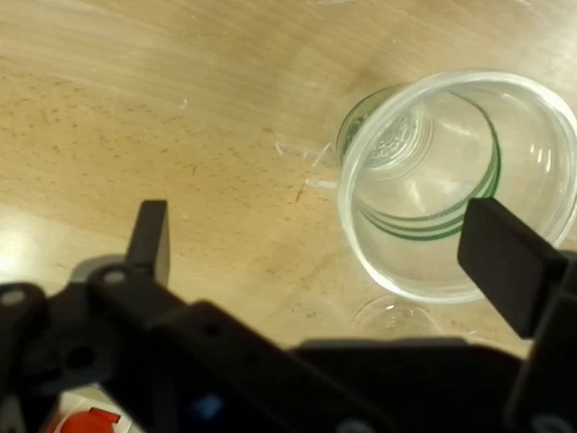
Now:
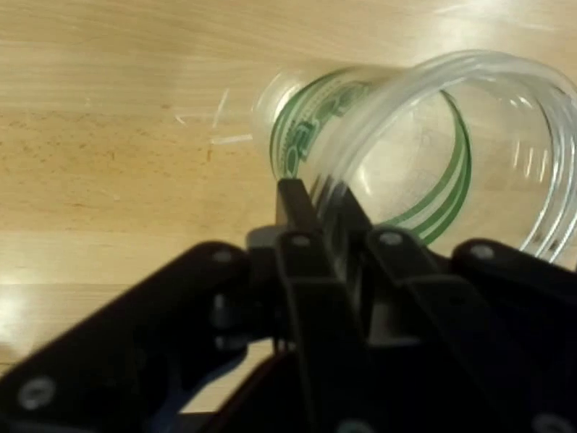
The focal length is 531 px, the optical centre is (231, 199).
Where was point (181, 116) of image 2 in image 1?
[281, 144]
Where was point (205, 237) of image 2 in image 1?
[268, 282]
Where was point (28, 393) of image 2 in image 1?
on the gripper
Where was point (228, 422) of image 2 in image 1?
on the gripper
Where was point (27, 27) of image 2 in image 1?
[141, 4]
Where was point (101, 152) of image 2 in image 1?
[182, 162]
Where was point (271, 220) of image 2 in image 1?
[346, 282]
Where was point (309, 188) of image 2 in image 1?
moved
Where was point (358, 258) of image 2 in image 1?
on the gripper
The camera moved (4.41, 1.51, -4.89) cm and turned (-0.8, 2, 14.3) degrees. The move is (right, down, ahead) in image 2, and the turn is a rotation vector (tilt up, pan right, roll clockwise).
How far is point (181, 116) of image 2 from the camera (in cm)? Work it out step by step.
Same point in image 1: (281, 144)
Lens distortion: small
Corrected for the turn = (281, 144) rotated by (0.8, -2, -14.3) degrees = (247, 128)
Parallax in x = 247 - 181 = 66 px
Pixels from centre = 247 - 231 = 16 px
Depth = (focal length × move right - pixels from centre × move ahead) / parallax = (531 × 4.41 - 16 × (-4.89)) / 66 = (2341.71 - (-78.24)) / 66 = 2419.95 / 66 = 36.7 cm
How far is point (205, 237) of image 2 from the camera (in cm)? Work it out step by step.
Same point in image 1: (268, 282)
Lens distortion: small
Corrected for the turn = (268, 282) rotated by (0.8, -2, -14.3) degrees = (268, 265)
Parallax in x = 268 - 205 = 63 px
Pixels from centre = 268 - 231 = 37 px
Depth = (focal length × move right - pixels from centre × move ahead) / parallax = (531 × 4.41 - 37 × (-4.89)) / 63 = (2341.71 - (-180.93)) / 63 = 2522.64 / 63 = 40.0 cm
